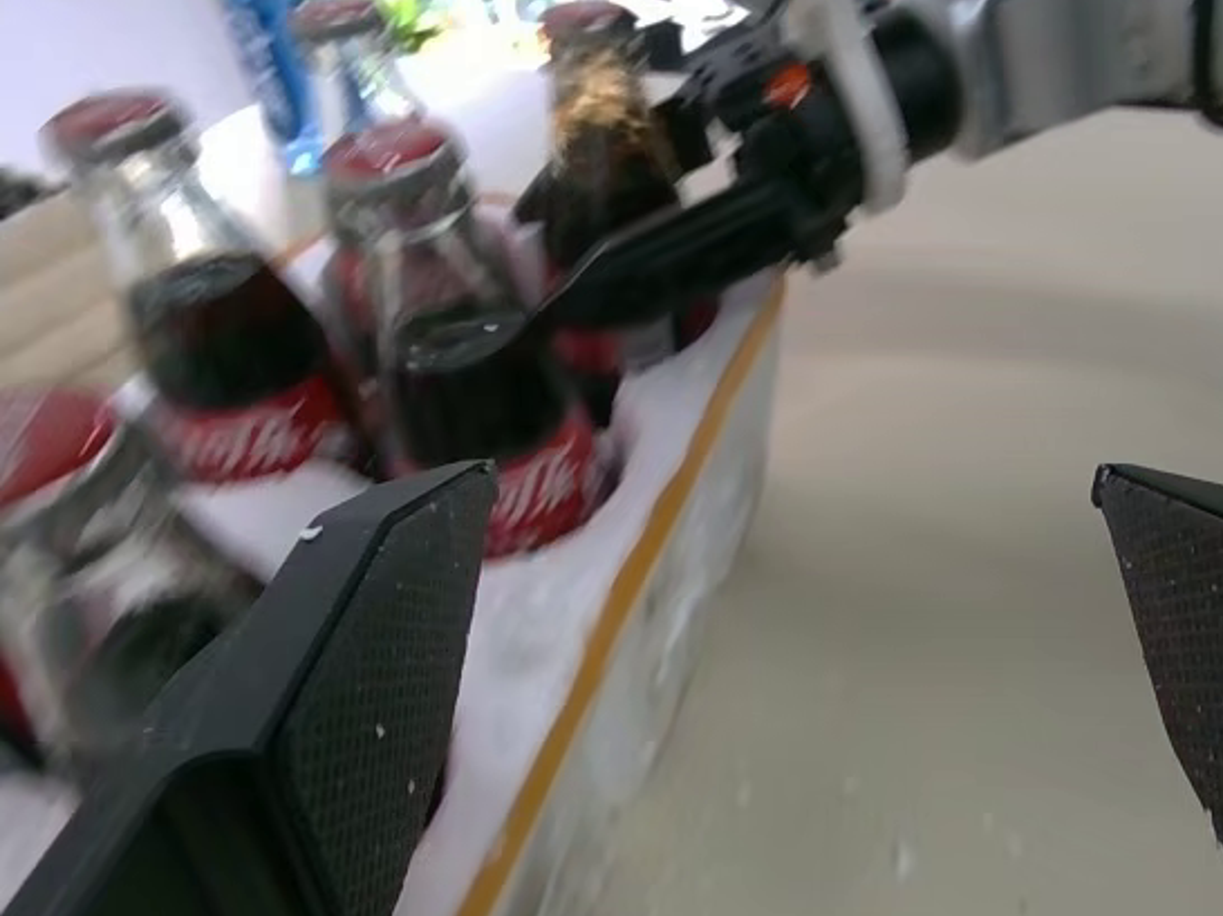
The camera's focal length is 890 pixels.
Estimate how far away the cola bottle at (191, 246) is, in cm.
20.8
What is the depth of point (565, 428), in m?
0.213
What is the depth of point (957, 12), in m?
0.238
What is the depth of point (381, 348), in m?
0.196
